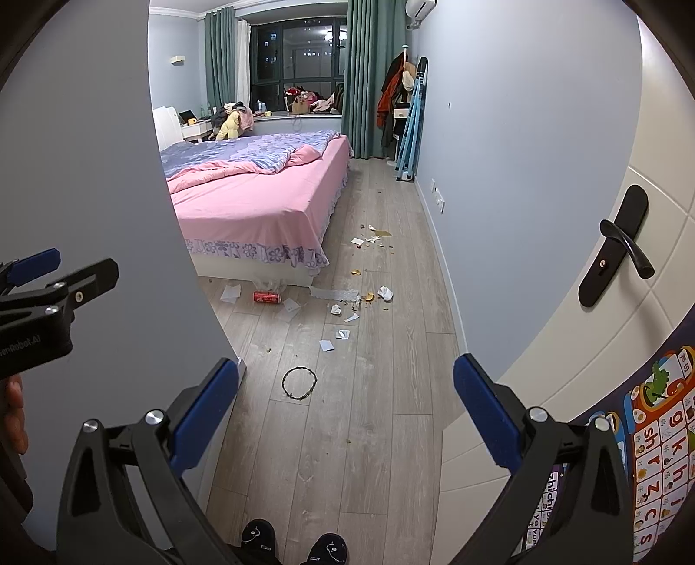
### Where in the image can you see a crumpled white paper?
column 385, row 294

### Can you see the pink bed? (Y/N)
Y.

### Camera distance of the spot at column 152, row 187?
About 0.44 meters.

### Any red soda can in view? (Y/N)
Y.

